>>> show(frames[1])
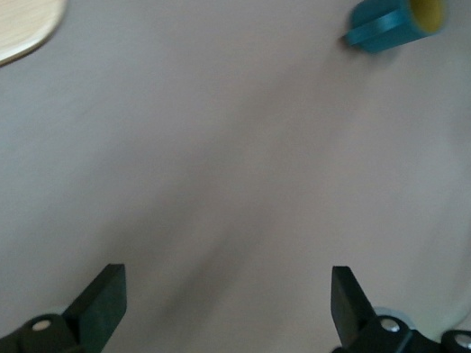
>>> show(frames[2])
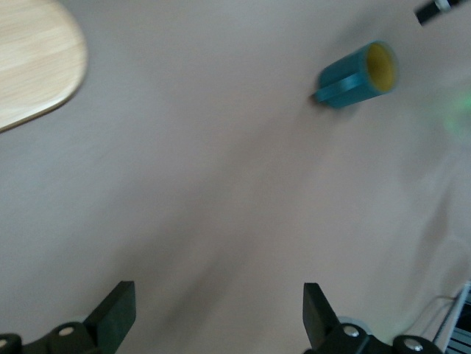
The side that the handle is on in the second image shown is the right.
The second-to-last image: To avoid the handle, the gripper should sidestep left.
